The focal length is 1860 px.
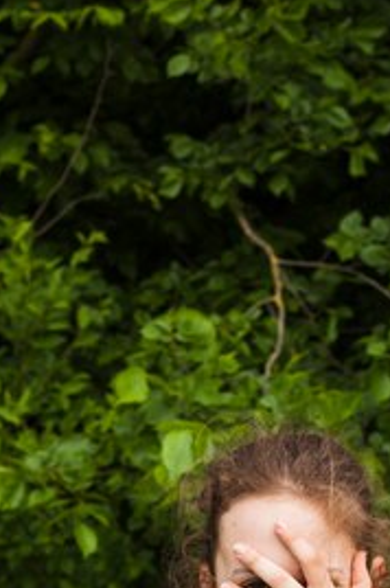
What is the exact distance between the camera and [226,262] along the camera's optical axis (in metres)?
5.14

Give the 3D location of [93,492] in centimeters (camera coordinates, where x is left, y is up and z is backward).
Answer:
(23, -45, -419)

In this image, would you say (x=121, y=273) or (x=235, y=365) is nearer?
(x=235, y=365)

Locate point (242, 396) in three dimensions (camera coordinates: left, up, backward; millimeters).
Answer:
(-99, -214, -3918)

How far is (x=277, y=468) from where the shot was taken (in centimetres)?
204

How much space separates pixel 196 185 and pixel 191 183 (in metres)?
0.03

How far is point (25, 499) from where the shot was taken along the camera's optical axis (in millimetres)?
4006

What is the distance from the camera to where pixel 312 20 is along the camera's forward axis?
17.9ft

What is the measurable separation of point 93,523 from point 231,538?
2.54 m

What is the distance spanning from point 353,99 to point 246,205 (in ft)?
1.69

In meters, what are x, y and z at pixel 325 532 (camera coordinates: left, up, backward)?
(-0.14, -0.25, -1.97)

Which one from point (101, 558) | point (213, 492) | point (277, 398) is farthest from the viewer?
point (101, 558)

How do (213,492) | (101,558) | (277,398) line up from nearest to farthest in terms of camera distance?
(213,492) → (277,398) → (101,558)

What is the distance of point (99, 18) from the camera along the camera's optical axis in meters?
5.04

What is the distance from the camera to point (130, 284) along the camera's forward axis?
18.0ft

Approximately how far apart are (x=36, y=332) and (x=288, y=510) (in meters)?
2.84

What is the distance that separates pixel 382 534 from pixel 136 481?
6.64 feet

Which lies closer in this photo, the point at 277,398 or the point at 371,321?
the point at 277,398

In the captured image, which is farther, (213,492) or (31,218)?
(31,218)

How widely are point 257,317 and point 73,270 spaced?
49cm

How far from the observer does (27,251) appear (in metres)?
4.81

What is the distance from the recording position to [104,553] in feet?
15.4

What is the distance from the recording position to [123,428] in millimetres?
3994
